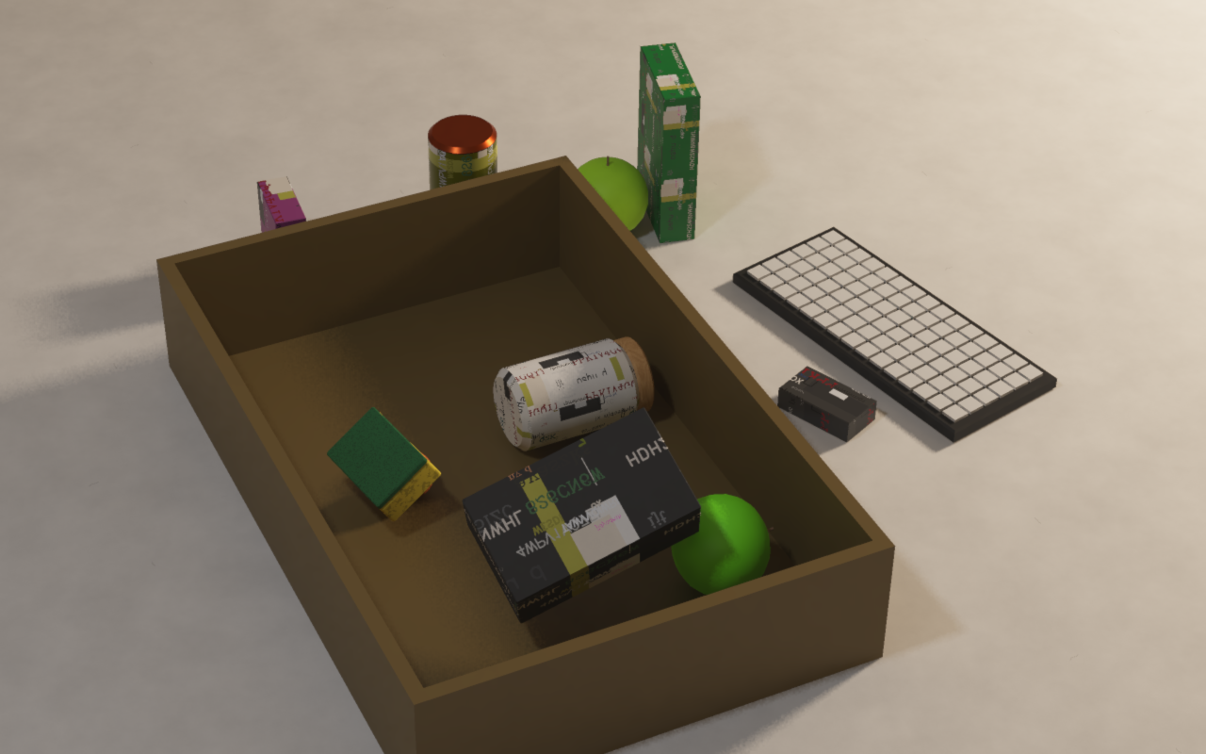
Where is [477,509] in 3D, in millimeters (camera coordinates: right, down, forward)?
(-98, 103, 1934)

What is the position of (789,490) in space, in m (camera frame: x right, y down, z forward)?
(0.153, 0.093, 2.043)

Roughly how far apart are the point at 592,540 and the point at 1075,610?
1.366 ft

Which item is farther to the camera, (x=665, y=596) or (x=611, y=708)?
(x=665, y=596)

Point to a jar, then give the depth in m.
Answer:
(572, 392), 2.149 m

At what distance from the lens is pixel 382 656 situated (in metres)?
1.826

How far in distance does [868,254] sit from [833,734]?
0.621 metres

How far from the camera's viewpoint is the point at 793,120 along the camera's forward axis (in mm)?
2615

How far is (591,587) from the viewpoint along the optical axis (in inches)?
80.63

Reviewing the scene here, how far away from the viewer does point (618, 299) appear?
7.480 ft

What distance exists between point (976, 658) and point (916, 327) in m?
0.415

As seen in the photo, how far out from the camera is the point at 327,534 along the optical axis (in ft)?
6.301

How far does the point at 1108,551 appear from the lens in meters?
2.094

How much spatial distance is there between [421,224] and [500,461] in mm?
259

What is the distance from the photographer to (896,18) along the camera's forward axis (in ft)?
9.131

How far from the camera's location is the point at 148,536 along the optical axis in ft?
6.872

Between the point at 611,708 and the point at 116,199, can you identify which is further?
the point at 116,199

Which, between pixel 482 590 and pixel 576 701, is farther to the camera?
pixel 482 590
